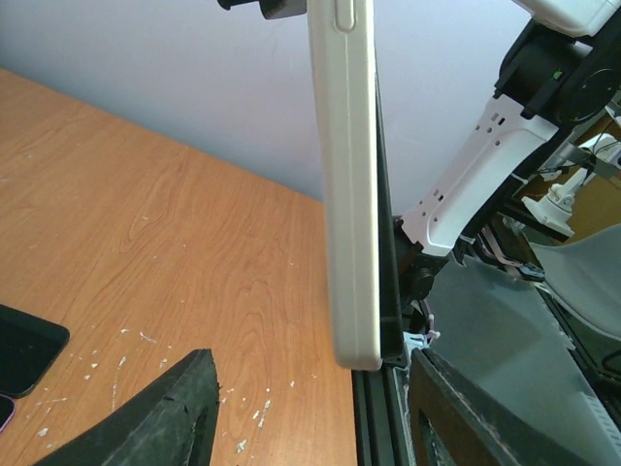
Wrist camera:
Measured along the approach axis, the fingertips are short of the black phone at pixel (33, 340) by 7.5 inches.
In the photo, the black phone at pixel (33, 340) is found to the left of the gripper.
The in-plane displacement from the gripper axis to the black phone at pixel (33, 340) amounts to 9.8 inches left and 6.1 inches down.
